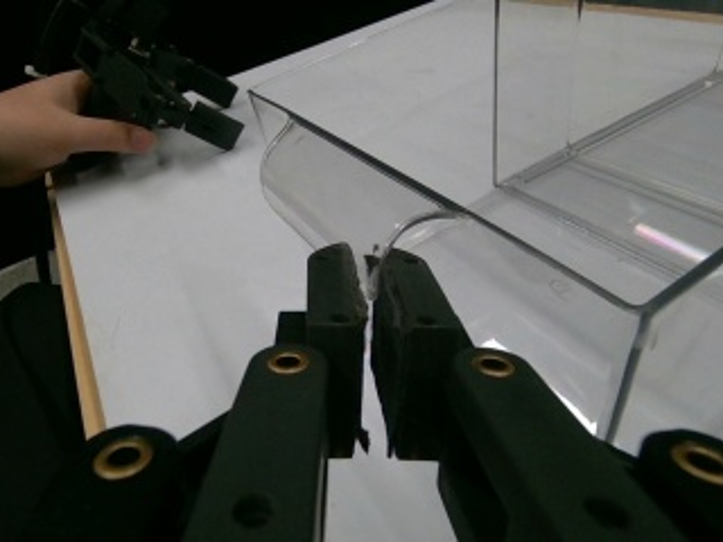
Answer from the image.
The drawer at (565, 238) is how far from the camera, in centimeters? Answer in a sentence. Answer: The camera is 23.6 cm from the drawer at (565, 238).
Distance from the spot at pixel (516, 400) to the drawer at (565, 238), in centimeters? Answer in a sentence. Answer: That's roughly 18.8 cm.
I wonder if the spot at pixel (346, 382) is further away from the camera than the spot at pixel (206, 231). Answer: no
